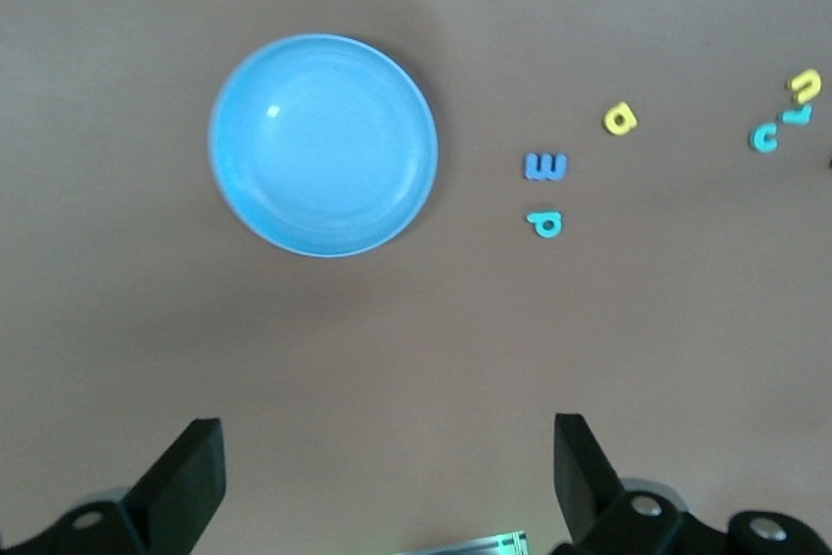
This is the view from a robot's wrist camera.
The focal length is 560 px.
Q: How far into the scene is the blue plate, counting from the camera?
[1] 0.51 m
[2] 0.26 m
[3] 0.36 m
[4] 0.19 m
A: [1]
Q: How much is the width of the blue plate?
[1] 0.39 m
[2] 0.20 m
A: [2]
